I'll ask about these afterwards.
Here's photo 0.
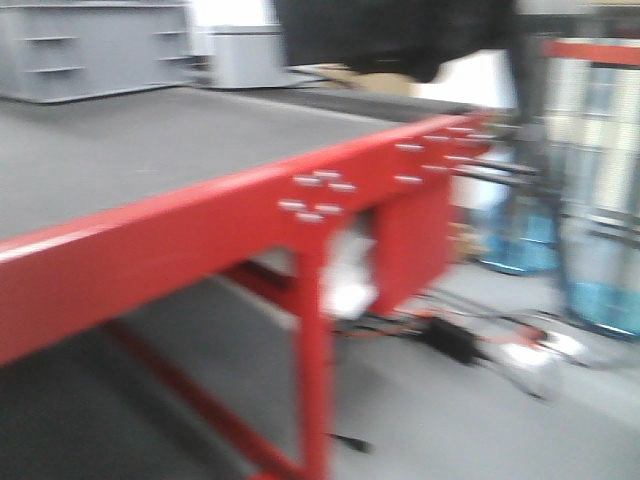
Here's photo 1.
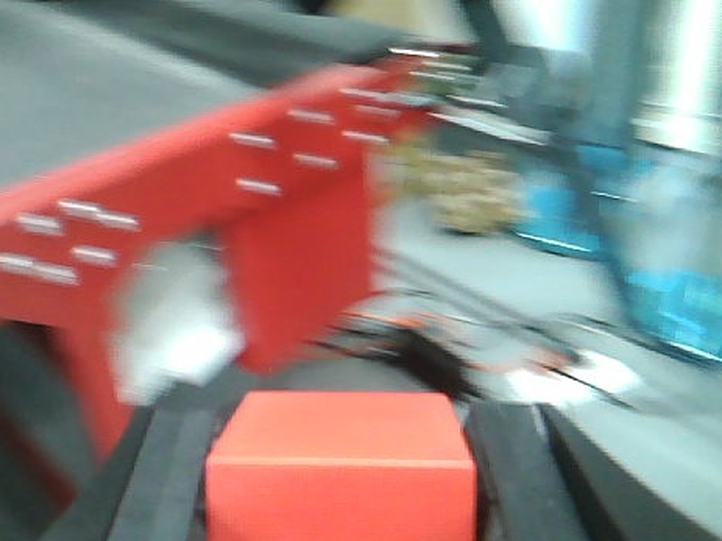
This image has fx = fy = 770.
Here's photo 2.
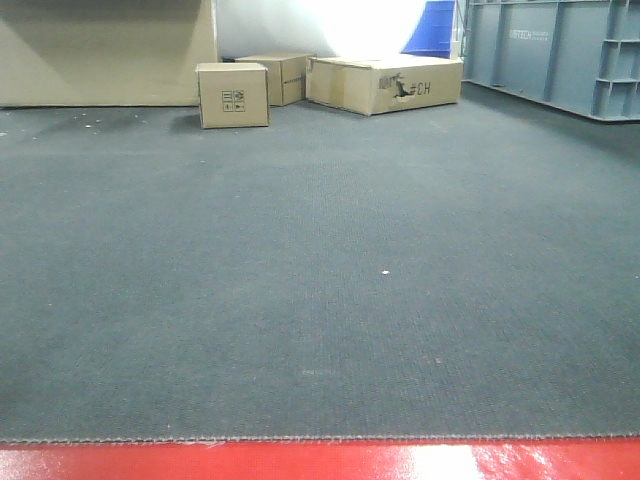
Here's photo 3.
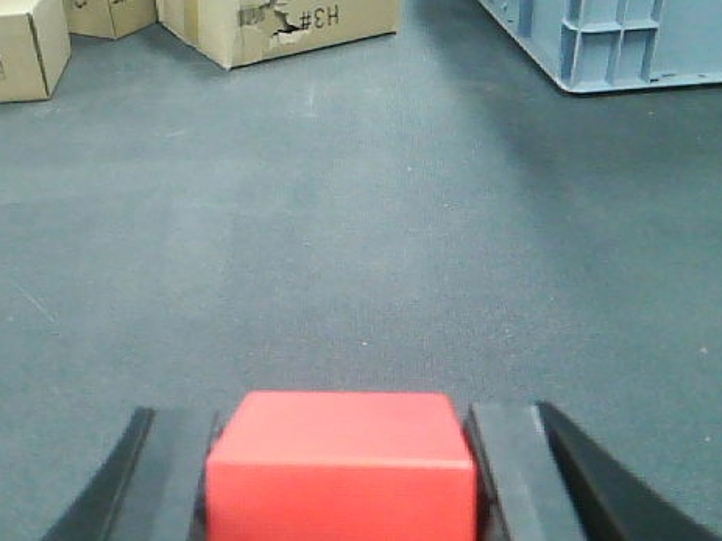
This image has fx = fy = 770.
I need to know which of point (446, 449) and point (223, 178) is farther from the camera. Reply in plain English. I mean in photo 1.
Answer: I think point (223, 178).
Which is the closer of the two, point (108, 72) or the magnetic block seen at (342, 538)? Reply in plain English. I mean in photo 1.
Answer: The magnetic block seen at (342, 538) is closer to the camera.
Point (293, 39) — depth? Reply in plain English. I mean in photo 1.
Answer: That's 99.8 cm.
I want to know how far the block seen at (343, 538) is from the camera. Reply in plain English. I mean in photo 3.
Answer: About 9.4 cm.
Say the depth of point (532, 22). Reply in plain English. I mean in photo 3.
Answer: Its depth is about 89.2 cm.
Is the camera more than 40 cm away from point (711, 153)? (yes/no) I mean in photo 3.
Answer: yes
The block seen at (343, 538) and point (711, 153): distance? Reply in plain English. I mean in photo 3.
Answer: Around 68.0 cm, point to point.
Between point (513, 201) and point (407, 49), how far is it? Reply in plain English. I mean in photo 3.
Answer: The distance is about 38.5 cm.
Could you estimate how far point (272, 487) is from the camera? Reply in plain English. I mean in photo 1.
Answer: 9.6 cm, roughly.
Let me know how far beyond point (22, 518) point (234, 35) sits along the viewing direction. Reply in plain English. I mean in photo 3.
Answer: Roughly 50.3 cm farther from the camera.
